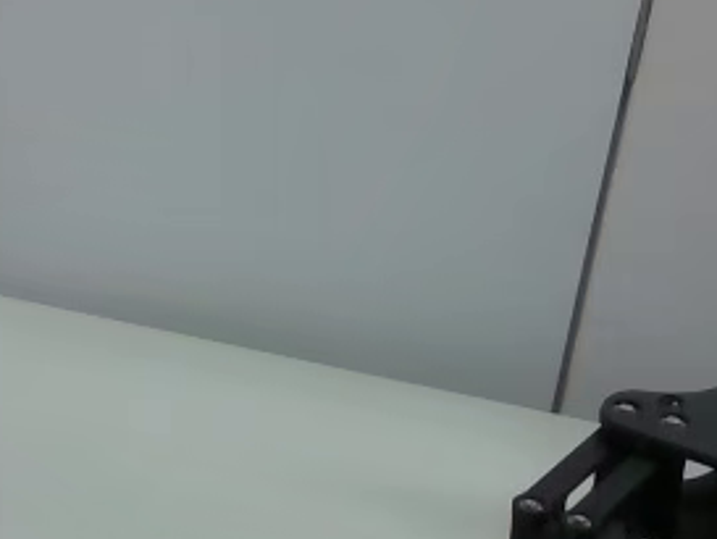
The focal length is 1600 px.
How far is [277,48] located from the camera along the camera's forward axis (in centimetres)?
90.9

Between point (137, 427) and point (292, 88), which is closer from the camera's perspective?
point (137, 427)

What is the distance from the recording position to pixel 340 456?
73.3 centimetres

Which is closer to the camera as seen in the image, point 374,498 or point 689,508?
point 689,508

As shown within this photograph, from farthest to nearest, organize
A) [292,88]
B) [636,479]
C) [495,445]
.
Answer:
[292,88] → [495,445] → [636,479]

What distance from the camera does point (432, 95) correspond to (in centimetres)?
90.5

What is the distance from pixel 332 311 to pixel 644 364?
0.18 m

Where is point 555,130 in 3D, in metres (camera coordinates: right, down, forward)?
(0.105, -0.074, 0.902)

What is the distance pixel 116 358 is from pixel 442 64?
24.1 cm

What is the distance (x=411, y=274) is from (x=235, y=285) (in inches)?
4.03

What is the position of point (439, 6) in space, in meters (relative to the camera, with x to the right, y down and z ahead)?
(0.042, -0.141, 0.894)

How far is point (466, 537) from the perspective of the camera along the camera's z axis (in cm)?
65.4

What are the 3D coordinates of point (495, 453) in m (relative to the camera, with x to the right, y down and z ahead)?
(0.065, 0.088, 0.775)

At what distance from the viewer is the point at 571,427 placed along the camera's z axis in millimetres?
845

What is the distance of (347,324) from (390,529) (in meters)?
0.30

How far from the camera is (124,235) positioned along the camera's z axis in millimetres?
942

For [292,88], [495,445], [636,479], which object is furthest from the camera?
[292,88]

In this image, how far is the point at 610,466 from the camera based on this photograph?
401 millimetres

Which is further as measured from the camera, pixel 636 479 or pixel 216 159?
pixel 216 159

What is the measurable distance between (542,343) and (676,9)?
19.1 centimetres

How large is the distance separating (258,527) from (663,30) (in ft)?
1.29

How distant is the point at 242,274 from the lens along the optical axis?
0.94 m

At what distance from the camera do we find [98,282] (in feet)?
3.12
